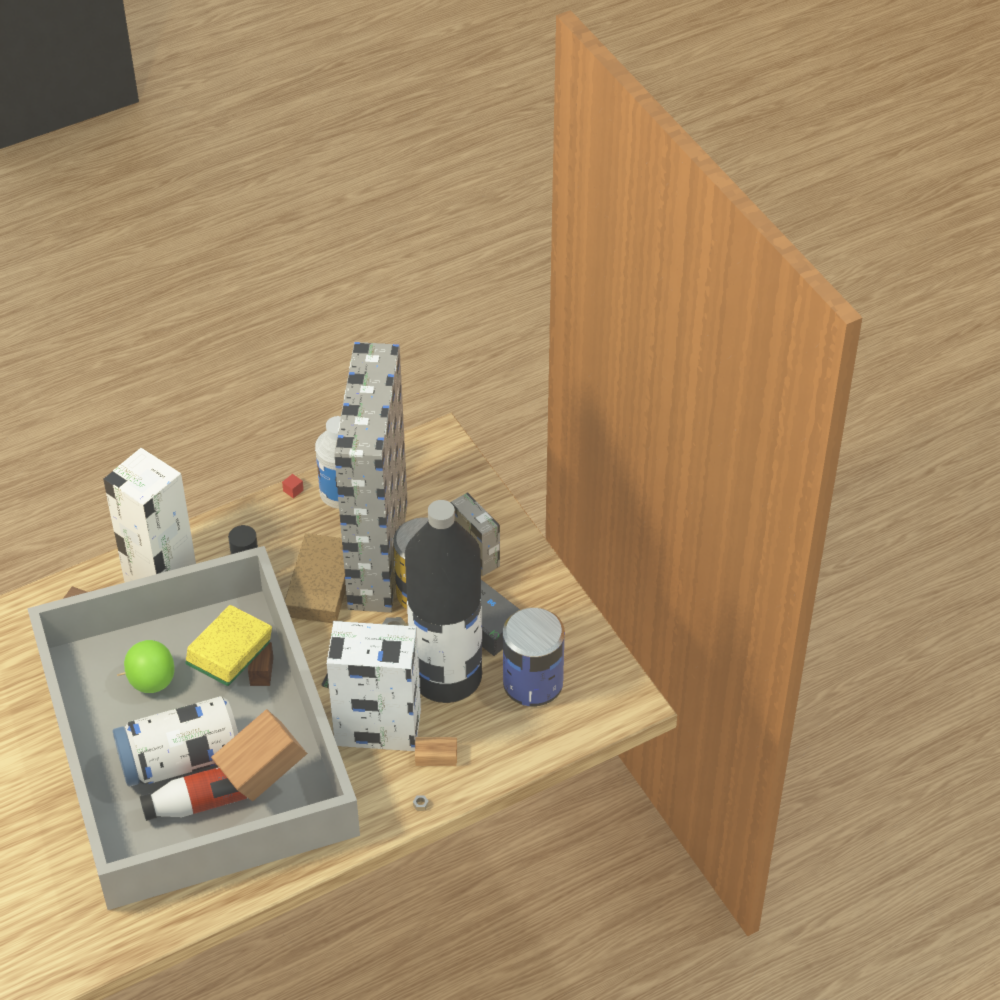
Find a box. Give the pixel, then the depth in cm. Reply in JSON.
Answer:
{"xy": [317, 580], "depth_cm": 280.7}

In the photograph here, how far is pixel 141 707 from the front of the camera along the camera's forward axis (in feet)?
8.880

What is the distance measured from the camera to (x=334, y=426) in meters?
2.840

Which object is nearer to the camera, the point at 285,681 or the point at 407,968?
the point at 285,681

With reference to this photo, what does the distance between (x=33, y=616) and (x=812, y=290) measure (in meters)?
1.037

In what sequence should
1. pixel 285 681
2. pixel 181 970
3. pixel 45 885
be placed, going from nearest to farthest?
pixel 45 885
pixel 285 681
pixel 181 970

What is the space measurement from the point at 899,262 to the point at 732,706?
58.48 inches

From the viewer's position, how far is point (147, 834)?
2588mm

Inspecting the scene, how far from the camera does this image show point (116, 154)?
4.391 m

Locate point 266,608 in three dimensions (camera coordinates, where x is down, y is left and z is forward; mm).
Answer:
(137, 295, 2807)

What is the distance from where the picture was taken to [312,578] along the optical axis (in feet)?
9.216

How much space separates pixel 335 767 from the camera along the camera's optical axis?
8.406ft

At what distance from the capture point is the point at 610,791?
11.182ft

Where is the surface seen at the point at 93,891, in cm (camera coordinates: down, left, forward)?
(44.8, 46.5, 254.1)

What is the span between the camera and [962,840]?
10.988ft

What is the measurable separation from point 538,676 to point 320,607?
0.306 meters

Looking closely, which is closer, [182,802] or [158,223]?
[182,802]

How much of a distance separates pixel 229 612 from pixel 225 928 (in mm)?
404

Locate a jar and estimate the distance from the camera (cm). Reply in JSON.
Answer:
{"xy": [174, 741], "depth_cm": 258.9}
